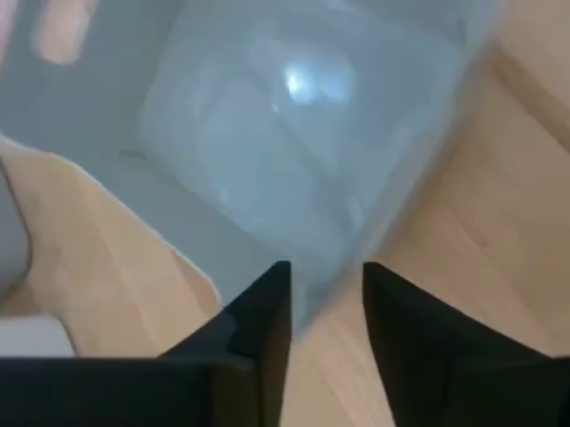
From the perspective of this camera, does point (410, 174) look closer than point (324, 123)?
Yes

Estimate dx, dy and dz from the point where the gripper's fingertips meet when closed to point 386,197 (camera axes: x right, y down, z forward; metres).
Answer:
(0.034, -0.028, 0.067)

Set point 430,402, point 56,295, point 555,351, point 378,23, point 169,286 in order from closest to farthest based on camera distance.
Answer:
point 430,402 < point 555,351 < point 378,23 < point 169,286 < point 56,295

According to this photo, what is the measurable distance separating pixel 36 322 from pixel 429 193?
282 millimetres

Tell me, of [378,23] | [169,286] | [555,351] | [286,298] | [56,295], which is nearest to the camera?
[286,298]

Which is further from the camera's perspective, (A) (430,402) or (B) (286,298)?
(B) (286,298)

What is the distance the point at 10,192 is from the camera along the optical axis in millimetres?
331

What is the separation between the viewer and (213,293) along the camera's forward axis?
8.75 inches

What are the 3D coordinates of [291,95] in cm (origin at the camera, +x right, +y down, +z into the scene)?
(0.4, -6.2, 20.2)

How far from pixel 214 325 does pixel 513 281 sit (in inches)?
5.19

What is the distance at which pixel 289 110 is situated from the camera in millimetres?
202

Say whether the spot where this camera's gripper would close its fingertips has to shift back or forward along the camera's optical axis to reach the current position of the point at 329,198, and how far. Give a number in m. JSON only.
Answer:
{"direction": "forward", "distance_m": 0.081}

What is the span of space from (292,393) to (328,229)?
0.284 feet

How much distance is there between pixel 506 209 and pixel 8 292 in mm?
365

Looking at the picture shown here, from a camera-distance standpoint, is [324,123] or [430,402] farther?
[324,123]

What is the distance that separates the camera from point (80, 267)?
282mm

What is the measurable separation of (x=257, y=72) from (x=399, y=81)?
8.0cm

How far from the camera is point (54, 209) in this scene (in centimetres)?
30.0

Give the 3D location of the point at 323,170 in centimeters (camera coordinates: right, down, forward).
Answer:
(1.9, -2.2, 19.2)

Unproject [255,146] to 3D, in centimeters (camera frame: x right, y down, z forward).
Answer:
(-1.6, -3.7, 21.1)

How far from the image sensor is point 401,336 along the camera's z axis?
7.7cm

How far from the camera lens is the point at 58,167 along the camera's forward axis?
299 millimetres

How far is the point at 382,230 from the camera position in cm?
17.7

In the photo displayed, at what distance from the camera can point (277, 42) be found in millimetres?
208

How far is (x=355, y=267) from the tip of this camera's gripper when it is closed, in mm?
76

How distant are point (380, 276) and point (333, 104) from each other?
11.9 cm

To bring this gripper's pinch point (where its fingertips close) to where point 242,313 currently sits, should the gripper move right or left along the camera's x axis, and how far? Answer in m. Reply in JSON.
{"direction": "left", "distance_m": 0.021}
